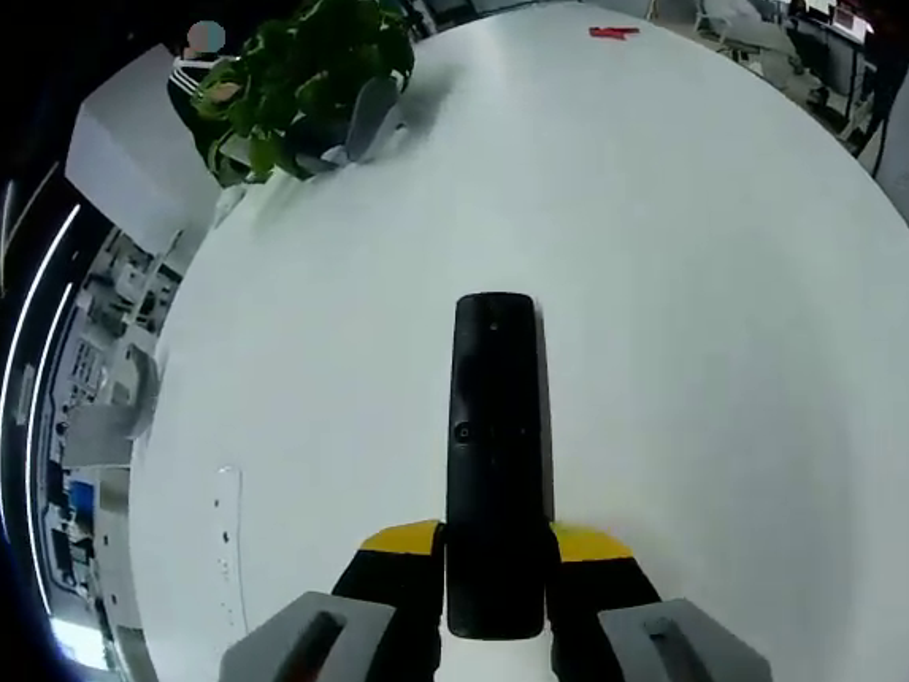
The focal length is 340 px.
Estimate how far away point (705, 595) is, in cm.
9.0
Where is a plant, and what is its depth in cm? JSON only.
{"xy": [278, 116], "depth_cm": 26.0}
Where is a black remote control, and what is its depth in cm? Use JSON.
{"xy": [497, 524], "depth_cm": 10.6}
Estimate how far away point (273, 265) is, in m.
0.299
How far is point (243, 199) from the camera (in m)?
0.539
